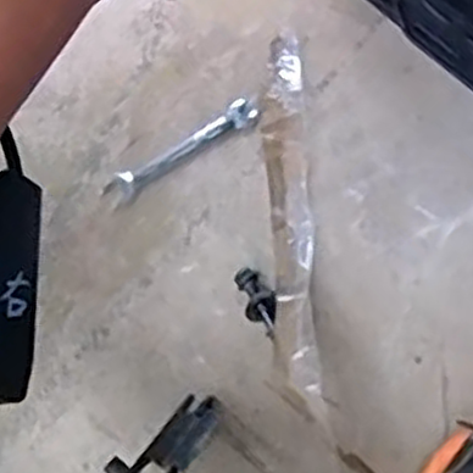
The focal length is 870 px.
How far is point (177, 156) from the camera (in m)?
0.667
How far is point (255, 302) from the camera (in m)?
0.612
